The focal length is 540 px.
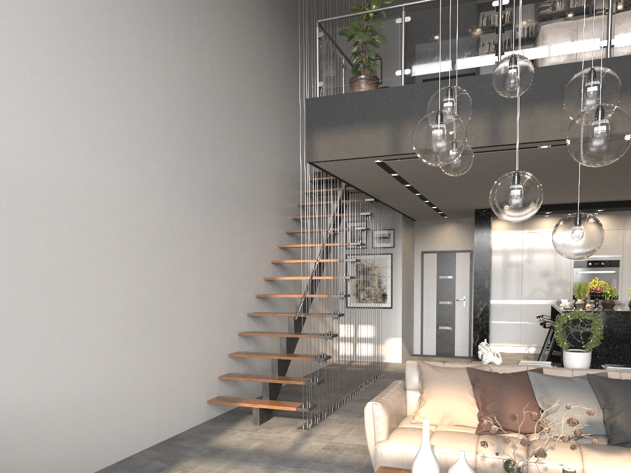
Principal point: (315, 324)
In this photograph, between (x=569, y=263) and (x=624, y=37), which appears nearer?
(x=624, y=37)

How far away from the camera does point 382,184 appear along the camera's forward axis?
6472 millimetres

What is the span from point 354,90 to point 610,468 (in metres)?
4.05

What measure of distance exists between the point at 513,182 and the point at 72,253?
10.3 ft

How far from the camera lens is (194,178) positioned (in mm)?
5518

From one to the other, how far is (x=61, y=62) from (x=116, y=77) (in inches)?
22.9

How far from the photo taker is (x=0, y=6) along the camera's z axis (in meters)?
3.44

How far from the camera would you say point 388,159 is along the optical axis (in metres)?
5.16

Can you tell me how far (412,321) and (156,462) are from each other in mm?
7052

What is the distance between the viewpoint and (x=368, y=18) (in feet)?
17.4

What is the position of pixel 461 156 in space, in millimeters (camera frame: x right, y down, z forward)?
(764, -875, 2817)

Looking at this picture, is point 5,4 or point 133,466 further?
point 133,466

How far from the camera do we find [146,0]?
476 cm

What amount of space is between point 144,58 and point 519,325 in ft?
23.0

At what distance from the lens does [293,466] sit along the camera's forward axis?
439 cm

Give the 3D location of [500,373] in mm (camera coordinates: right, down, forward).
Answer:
(1475, 394, 4312)

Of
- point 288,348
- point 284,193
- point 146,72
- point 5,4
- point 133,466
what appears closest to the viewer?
point 5,4

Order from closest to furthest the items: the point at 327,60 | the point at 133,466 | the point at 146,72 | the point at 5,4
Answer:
the point at 5,4 → the point at 133,466 → the point at 146,72 → the point at 327,60

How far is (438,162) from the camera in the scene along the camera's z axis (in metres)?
2.36

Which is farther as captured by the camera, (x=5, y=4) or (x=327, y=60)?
(x=327, y=60)

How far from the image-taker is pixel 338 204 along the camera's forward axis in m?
6.43

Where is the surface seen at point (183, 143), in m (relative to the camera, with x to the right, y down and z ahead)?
(-1.30, -1.79, 5.32)

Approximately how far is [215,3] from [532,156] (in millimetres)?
3724
